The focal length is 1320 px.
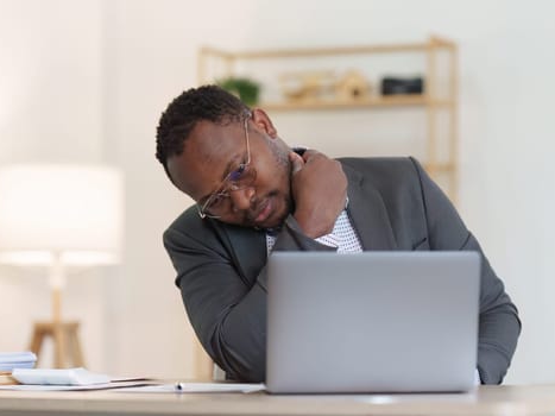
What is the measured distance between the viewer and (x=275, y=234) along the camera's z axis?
242cm

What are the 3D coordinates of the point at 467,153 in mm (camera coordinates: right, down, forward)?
(744, -212, 5151)

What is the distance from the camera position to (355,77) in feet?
17.1

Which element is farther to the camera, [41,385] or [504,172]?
[504,172]

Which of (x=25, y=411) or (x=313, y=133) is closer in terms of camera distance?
(x=25, y=411)

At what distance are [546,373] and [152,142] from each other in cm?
194

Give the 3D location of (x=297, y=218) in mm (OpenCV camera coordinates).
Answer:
(34, 17, 2232)

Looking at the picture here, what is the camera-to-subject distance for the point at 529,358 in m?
5.00

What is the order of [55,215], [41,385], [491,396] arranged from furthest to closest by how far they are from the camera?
[55,215] → [41,385] → [491,396]

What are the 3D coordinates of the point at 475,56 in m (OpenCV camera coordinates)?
(0.78, -0.59, 5.15)

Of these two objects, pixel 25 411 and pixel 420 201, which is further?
pixel 420 201

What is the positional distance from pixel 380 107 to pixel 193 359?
133 cm

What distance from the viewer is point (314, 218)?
7.30 ft

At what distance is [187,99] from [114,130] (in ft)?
11.5

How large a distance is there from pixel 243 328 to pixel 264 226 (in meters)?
0.26

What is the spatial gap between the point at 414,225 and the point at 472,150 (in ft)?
9.02

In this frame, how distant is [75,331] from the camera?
5.12 meters

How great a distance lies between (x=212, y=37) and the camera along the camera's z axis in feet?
18.5

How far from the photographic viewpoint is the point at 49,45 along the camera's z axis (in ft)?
18.0

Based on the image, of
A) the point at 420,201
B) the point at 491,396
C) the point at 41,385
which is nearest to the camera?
the point at 491,396

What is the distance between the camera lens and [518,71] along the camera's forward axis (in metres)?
5.08

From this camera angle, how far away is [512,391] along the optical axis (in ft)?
6.06

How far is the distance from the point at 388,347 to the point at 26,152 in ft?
12.6
